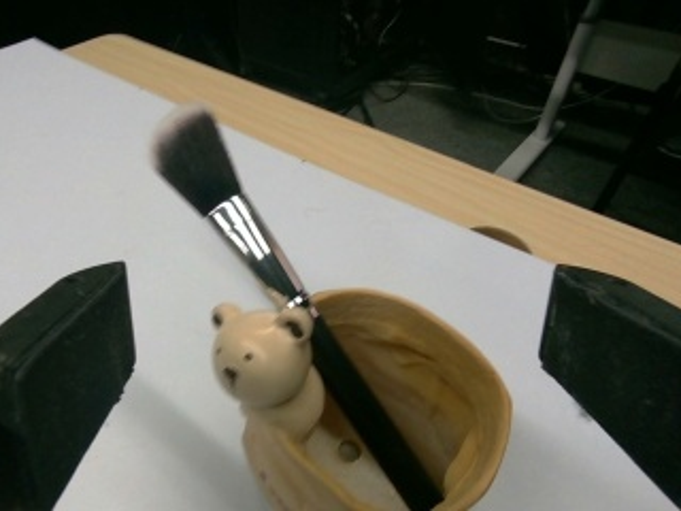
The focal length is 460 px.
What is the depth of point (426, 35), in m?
1.886
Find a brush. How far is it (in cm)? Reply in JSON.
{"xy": [192, 165], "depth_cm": 14.0}
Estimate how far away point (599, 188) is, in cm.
136.5
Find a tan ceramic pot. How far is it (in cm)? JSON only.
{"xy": [435, 380], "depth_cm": 16.7}
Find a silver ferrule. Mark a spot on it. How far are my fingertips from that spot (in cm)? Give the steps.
Where the fingertips would meet: pixel (333, 281), depth ≈ 11.2 cm
Silver ferrule: pixel (233, 218), depth ≈ 14.2 cm
Forward = object depth - fingertip depth = 14.2 - 11.2 = 3.0 cm
Right of the fingertips ≈ -2.8 cm
Down from the fingertips ≈ -1.8 cm
Total distance = √(forward² + right² + down²) = √(3.0² + (-2.8)² + (-1.8)²) = 4.5 cm
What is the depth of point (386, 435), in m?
0.141
